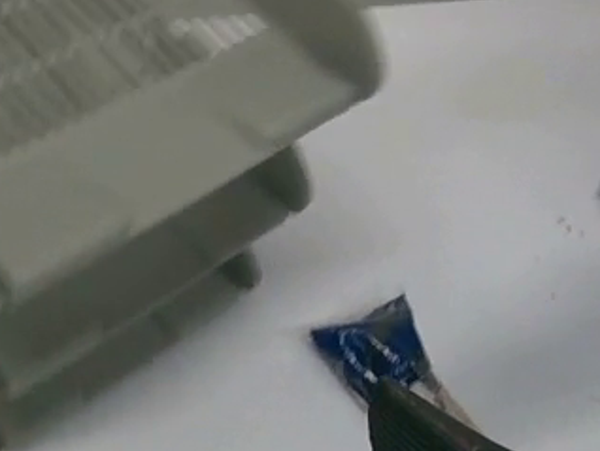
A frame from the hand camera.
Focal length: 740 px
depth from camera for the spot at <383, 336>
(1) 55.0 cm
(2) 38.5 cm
(1)
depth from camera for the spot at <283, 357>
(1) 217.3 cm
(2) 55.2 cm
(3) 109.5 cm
(2)
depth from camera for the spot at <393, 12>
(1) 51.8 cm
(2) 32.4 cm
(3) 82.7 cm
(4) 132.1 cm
(3)
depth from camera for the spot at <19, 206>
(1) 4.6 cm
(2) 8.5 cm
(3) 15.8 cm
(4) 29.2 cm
(4)
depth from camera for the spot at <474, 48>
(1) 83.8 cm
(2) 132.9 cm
(1)
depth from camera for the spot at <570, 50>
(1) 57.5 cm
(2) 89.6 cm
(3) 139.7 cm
(2)
